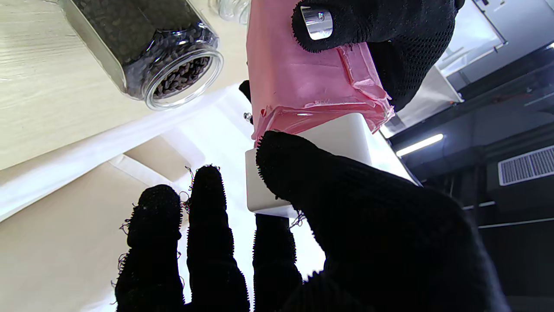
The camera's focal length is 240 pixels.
Input: Pick the nearer of the point at (440, 121) and the point at (103, 105).
A: the point at (440, 121)
B: the point at (103, 105)
Output: B
Input: is the camera less than 2 metres away from the point at (485, 70)
A: No
B: Yes
Output: A
Input: What is the Euclidean distance between the point at (485, 70) and the point at (440, 121)?
A: 1.42 metres
B: 0.95 metres
C: 0.42 metres
D: 0.63 metres
Output: B
Input: For the point at (125, 68) and the point at (487, 192), which is farther from the camera?
A: the point at (125, 68)
B: the point at (487, 192)
Output: B
Input: Which sits further from the lens, the point at (53, 114) or the point at (496, 147)?
A: the point at (53, 114)
B: the point at (496, 147)
Output: B
Input: Distance of the point at (103, 105) relative to the point at (496, 147)?
A: 10.28 metres
B: 6.60 metres
C: 2.72 metres
D: 4.23 metres
Output: D
